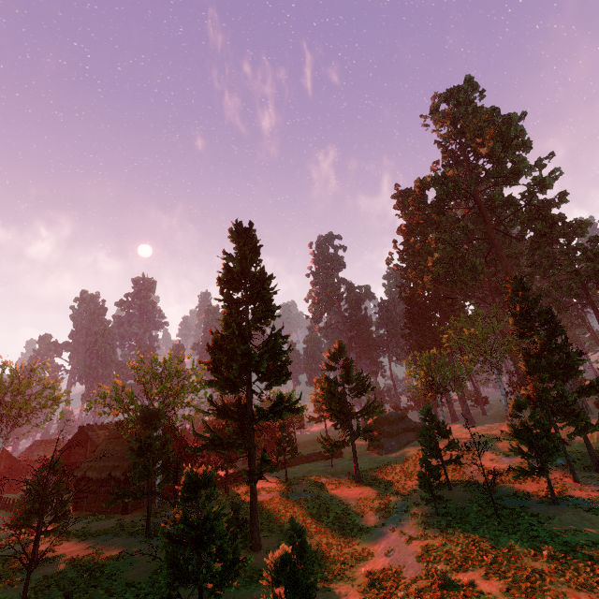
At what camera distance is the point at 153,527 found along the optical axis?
74.7 ft

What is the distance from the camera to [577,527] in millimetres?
15258

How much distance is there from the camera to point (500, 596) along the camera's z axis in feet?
36.9

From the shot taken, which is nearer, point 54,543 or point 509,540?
point 509,540

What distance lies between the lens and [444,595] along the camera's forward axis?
12039 millimetres

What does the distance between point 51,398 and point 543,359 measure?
50802mm

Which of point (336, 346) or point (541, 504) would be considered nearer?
point (541, 504)

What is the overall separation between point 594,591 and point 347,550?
40.9 feet

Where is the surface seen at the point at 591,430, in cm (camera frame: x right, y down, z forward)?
(2202, 990, 2255)

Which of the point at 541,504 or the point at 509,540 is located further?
the point at 541,504

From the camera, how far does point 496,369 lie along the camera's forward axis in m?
43.1

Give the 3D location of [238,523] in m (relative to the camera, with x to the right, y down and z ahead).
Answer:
(-3.67, 13.43, 17.94)

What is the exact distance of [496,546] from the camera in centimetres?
1509

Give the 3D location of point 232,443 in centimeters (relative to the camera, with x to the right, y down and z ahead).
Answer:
(-479, 1028, 2144)

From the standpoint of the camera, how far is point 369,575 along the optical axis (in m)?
16.0

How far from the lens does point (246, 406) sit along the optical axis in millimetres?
23219

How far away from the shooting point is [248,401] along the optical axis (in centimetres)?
2275

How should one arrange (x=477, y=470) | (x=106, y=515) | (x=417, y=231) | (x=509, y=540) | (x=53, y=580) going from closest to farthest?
(x=509, y=540) → (x=53, y=580) → (x=477, y=470) → (x=106, y=515) → (x=417, y=231)

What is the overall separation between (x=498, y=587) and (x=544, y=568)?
2.61 m

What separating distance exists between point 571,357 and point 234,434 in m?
27.3

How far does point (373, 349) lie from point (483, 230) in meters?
35.3

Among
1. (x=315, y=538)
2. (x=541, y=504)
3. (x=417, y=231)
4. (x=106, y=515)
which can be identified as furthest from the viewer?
(x=417, y=231)

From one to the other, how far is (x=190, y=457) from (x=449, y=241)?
44.7 metres
